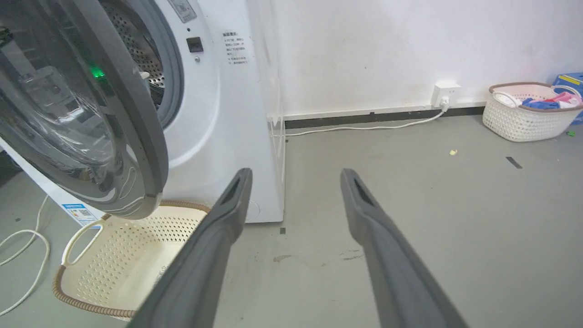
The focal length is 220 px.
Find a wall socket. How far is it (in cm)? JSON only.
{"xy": [446, 89], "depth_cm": 90.5}
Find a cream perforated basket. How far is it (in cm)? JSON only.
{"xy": [104, 283], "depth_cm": 49.8}
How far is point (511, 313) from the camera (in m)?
0.425
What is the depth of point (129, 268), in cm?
56.2
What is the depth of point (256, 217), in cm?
60.5
